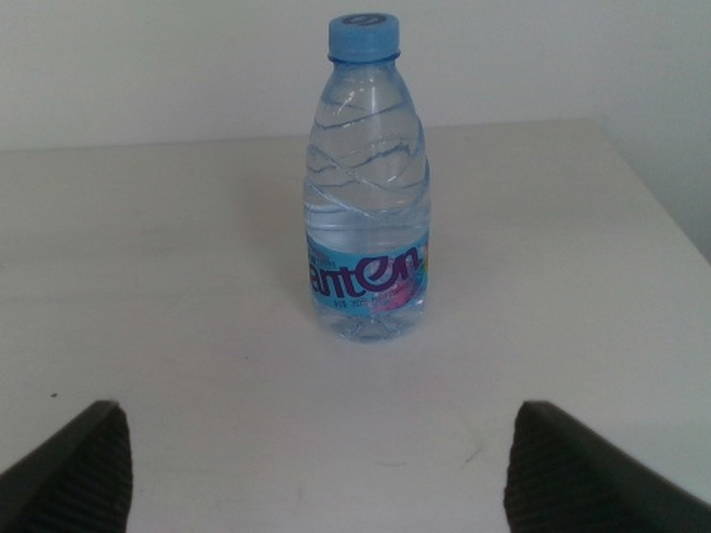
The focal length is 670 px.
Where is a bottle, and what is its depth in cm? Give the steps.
Pixel: (366, 184)
Opposite edges: (305, 177), (428, 177)
Size in the image = 428 - 305 = 123 px
Actual size: about 5.9 cm
Depth = focal length * actual size / size in the image = 670 * 5.9 / 123 = 32.1 cm
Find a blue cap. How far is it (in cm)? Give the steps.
Pixel: (363, 31)
Opposite edges: (329, 37), (397, 37)
Size in the image = 397 - 329 = 68 px
Actual size: about 2.9 cm
Depth = focal length * actual size / size in the image = 670 * 2.9 / 68 = 28.6 cm
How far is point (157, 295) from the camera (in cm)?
42.6
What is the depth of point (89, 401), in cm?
35.0
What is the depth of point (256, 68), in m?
0.598
